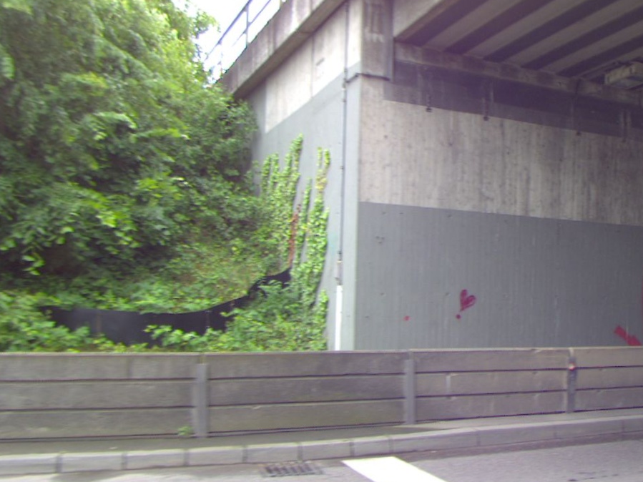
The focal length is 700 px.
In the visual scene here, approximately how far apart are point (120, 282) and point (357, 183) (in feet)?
14.3

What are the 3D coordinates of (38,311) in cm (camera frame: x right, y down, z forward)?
(-392, 98, 1063)

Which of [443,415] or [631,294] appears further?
[631,294]

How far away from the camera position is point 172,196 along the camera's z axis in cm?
1338

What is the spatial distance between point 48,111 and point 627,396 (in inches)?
382

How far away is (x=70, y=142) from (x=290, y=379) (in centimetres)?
692

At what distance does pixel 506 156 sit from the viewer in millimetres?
10616

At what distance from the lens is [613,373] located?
8.24 m

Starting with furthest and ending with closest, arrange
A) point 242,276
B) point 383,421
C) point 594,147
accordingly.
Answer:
point 242,276, point 594,147, point 383,421

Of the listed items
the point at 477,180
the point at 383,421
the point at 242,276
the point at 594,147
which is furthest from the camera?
the point at 242,276

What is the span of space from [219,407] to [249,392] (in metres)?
0.30

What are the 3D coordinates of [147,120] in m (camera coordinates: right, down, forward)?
(-3.01, -2.02, 13.43)

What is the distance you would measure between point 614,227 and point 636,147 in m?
1.40

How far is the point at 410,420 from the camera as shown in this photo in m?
7.23

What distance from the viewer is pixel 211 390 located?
6889mm

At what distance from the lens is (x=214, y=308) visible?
11099 millimetres

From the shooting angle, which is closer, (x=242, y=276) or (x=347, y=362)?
(x=347, y=362)

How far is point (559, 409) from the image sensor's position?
781cm

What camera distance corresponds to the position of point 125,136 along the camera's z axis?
12920 millimetres

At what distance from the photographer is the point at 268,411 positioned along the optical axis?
7018 mm

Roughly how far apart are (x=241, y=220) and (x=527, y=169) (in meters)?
5.81

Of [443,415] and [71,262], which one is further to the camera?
[71,262]

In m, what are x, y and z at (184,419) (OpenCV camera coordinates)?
(-1.27, 1.62, 6.80)
